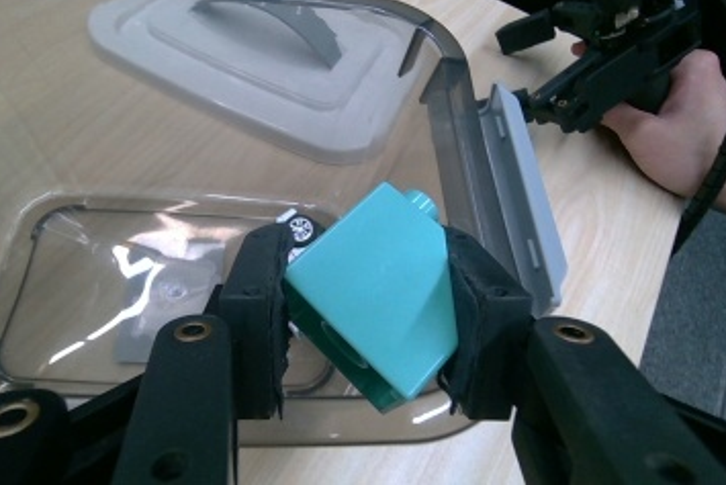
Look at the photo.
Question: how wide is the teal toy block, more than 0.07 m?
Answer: No.

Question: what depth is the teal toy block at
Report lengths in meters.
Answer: 0.090 m.

